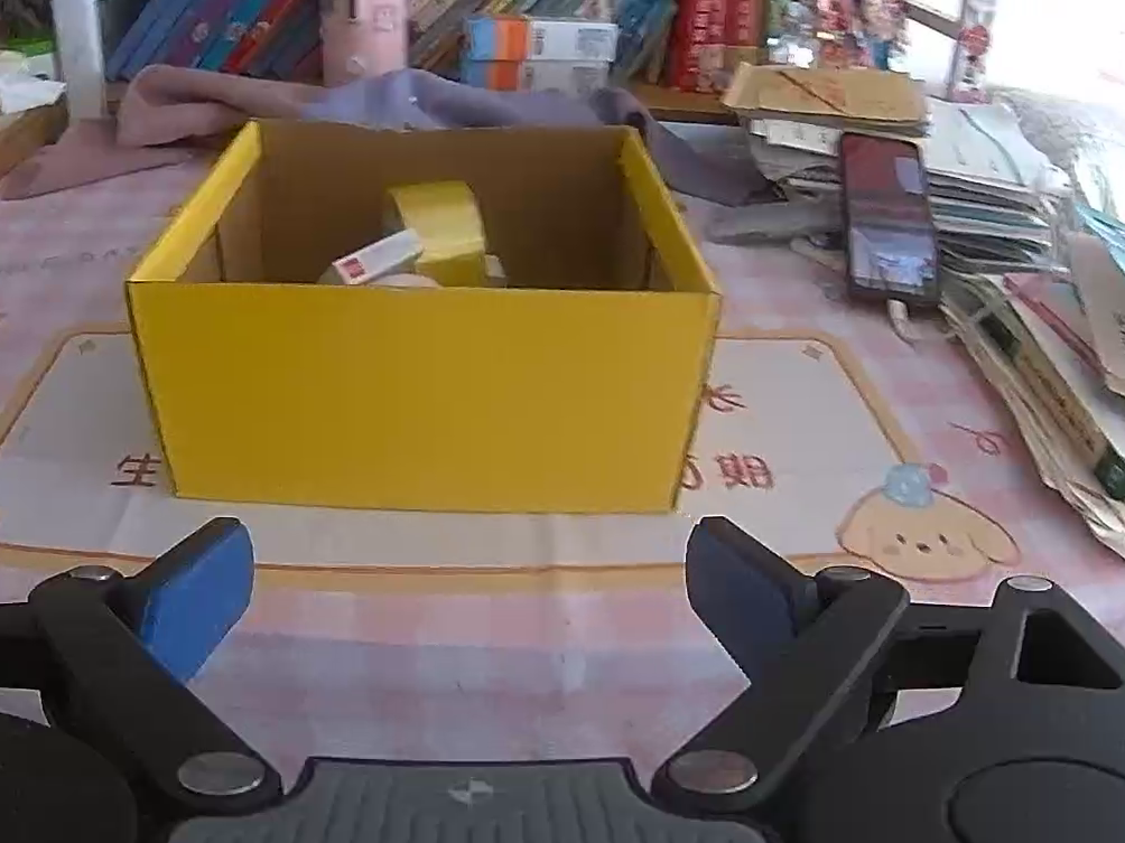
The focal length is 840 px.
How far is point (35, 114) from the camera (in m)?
0.797
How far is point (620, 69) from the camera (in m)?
0.860
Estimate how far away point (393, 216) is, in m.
0.472
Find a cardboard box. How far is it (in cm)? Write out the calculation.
Location: (551, 391)
Opposite edges: (128, 310), (717, 324)
Size in the image = √((717 − 128)² + (324 − 310)²) = 589 px
True size ≈ 24.0 cm
Depth = focal length × true size / size in the image = 840 × 24.0 / 589 = 34.2 cm
